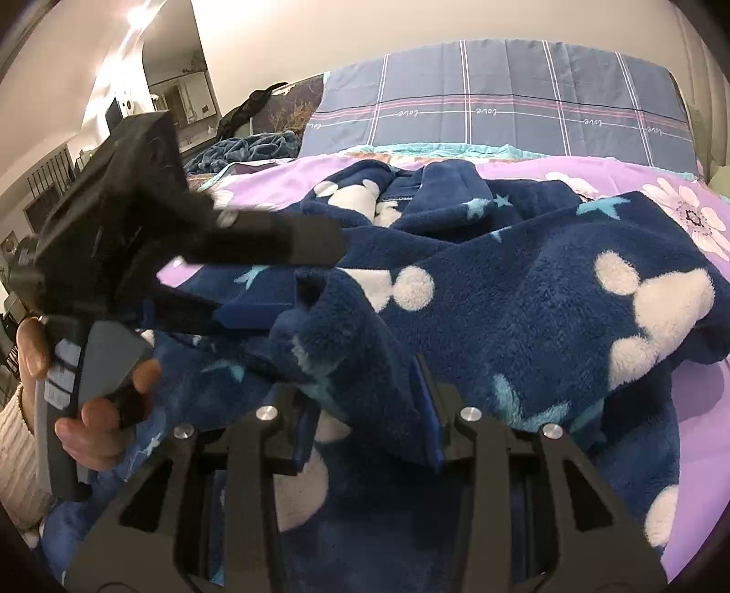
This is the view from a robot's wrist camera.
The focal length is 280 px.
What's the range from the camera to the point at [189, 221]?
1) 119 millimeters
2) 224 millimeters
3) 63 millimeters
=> 3
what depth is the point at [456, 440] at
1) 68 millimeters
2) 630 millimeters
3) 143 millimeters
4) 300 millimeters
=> 1
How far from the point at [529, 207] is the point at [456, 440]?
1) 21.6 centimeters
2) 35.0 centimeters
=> 1
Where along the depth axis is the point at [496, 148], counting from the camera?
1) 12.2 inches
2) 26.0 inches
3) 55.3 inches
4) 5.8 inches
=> 2
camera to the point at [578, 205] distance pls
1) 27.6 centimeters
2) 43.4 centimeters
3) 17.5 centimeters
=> 3
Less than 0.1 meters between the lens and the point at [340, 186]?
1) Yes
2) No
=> 2
